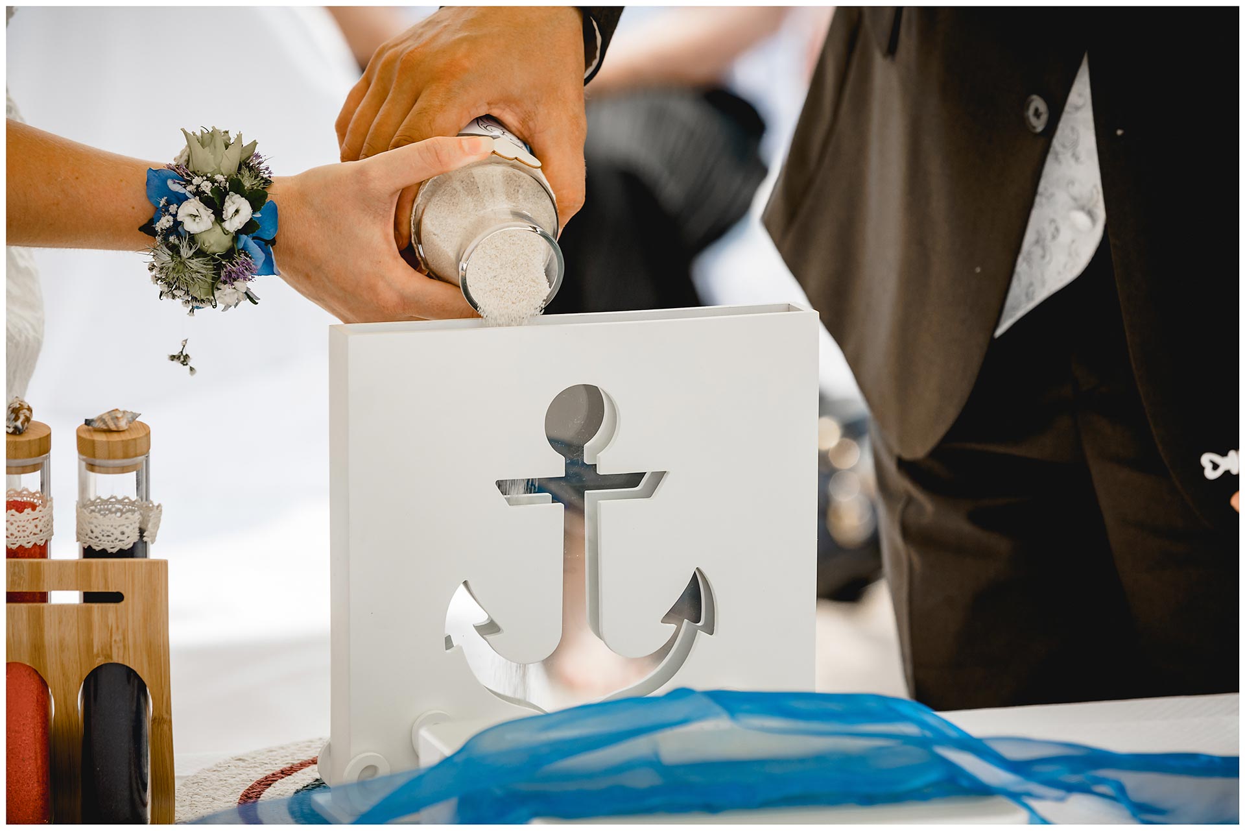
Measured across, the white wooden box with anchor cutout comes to 232 mm.
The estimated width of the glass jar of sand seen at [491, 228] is 69 mm.
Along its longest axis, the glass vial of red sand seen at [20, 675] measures 177 mm.
